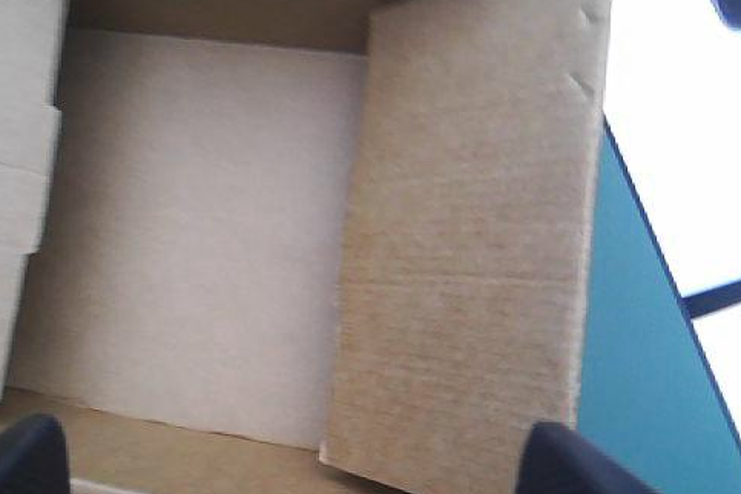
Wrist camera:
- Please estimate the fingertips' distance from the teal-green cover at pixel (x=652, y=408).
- Approx. 0.242 m.
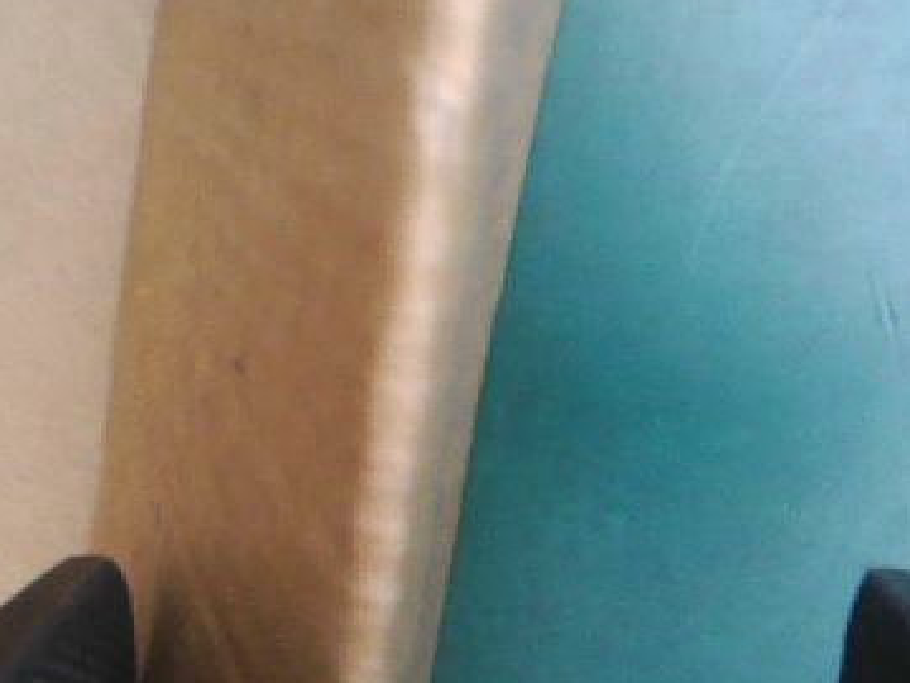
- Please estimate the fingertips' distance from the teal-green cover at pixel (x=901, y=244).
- Approx. 0.085 m.
